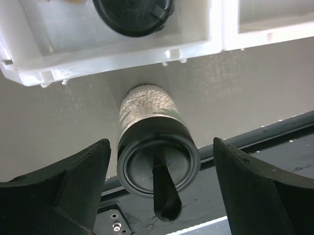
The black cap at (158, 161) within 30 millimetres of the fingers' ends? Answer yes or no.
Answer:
yes
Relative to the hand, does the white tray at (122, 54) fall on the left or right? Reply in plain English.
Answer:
The white tray at (122, 54)? left.
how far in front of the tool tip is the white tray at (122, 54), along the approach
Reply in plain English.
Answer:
Looks like 35 millimetres.
